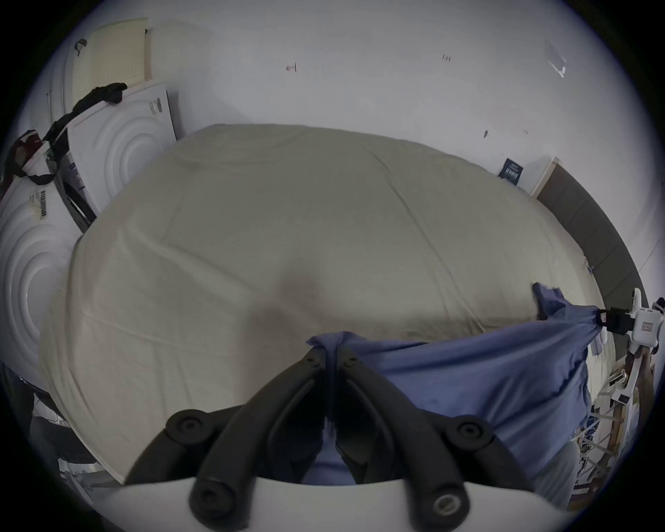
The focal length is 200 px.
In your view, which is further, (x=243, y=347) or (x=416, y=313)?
(x=416, y=313)

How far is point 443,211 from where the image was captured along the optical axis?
37.5 centimetres

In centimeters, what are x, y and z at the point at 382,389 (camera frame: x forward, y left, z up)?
(6.7, -2.0, -4.9)

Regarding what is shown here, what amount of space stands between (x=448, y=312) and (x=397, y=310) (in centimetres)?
7.8

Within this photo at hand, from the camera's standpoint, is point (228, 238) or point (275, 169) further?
point (275, 169)

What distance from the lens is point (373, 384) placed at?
71 millimetres

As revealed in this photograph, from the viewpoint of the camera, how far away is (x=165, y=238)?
24.8 cm

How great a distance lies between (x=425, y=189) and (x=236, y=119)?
0.917m

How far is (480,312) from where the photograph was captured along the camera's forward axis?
0.239 m

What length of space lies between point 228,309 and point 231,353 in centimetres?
5.2

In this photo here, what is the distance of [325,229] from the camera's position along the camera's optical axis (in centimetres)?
29.4

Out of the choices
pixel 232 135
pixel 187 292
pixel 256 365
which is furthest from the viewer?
pixel 232 135

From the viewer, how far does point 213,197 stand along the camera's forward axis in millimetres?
318

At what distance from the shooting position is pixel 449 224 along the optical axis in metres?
0.350

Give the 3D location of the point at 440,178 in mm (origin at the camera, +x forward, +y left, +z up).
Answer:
(492, -320, 265)

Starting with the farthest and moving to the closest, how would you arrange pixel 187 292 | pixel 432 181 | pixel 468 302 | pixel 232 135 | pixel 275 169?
1. pixel 232 135
2. pixel 432 181
3. pixel 275 169
4. pixel 468 302
5. pixel 187 292

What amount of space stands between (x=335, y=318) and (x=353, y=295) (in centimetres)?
3.7

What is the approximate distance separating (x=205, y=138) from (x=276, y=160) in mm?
421

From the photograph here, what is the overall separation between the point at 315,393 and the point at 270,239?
230mm

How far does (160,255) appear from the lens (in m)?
0.230

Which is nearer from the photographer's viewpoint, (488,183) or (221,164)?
(221,164)

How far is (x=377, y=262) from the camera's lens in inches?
10.59

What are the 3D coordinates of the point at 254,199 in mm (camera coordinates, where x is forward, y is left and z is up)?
(321, 141, 120)
